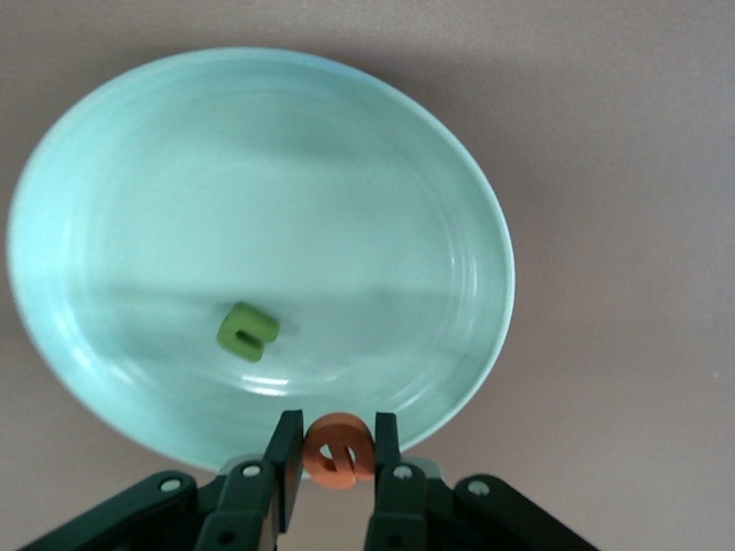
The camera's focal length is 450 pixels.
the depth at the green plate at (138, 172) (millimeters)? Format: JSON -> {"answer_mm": 172}
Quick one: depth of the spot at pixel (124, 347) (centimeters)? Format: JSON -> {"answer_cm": 20.6}
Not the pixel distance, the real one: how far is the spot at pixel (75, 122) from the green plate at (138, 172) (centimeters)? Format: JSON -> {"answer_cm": 3.3}
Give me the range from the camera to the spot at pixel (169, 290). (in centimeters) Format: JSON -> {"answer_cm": 19.9}
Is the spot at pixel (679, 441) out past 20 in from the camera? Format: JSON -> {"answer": false}
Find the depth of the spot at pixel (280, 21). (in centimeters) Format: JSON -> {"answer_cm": 15.6}
